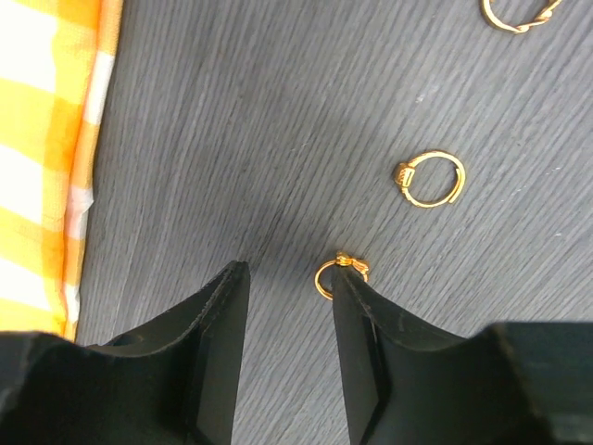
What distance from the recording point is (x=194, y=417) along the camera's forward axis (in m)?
0.07

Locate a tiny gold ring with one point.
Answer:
(326, 278)

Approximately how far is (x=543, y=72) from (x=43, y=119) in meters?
0.17

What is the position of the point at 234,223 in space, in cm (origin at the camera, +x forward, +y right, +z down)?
(14.7, -2.5, 0.0)

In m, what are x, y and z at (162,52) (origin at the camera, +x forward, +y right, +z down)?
(0.122, -0.046, -0.058)

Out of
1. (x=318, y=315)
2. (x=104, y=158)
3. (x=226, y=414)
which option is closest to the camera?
(x=226, y=414)

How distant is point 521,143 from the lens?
0.12m

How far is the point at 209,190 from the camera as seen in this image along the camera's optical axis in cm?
14.2

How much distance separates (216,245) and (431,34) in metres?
0.11

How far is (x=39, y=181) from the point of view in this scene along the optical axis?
0.441ft

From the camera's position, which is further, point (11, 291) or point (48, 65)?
point (11, 291)

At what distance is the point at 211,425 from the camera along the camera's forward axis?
81 mm

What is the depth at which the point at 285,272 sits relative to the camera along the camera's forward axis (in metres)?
0.15

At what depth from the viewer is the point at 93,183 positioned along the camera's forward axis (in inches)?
5.71

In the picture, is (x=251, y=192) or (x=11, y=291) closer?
(x=251, y=192)

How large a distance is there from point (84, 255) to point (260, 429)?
0.13m

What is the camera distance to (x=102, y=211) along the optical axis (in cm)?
15.0

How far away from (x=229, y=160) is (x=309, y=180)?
0.03 metres
